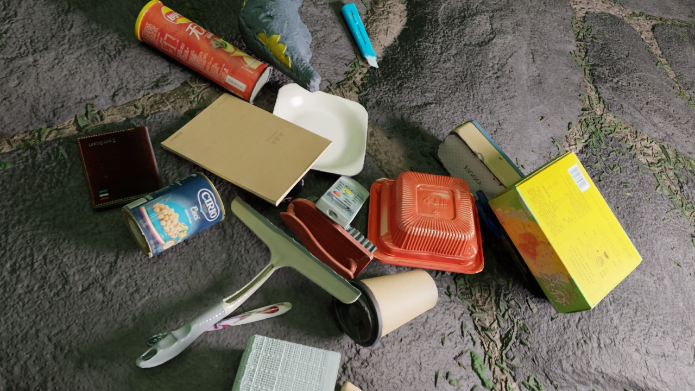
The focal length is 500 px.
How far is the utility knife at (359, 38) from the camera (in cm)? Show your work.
Edges: (346, 4), (373, 67)
Real span parallel to the image plane ≈ 13.7 cm
Span in pixels = √((373 − 346)² + (67 − 4)²) = 69 px
Distance from the camera = focal length × real span ÷ span in pixels = 500 × 13.7 ÷ 69 = 99.3 cm
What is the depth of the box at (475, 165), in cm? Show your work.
Edges: (449, 132), (503, 191)
Real span parallel to the image plane ≈ 13.9 cm
Span in pixels = √((503 − 449)² + (191 − 132)²) = 80 px
Distance from the camera = focal length × real span ÷ span in pixels = 500 × 13.9 ÷ 80 = 86.9 cm
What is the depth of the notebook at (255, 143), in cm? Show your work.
Edges: (161, 144), (329, 141)
Real span parallel to the image plane ≈ 25.5 cm
Span in pixels = √((329 − 161)² + (144 − 141)²) = 168 px
Distance from the camera = focal length × real span ÷ span in pixels = 500 × 25.5 ÷ 168 = 75.9 cm
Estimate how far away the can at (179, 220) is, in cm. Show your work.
Edges: (131, 236), (218, 192)
Real span parallel to the image plane ≈ 13.0 cm
Span in pixels = √((218 − 131)² + (236 − 192)²) = 97 px
Distance from the camera = focal length × real span ÷ span in pixels = 500 × 13.0 ÷ 97 = 67.0 cm
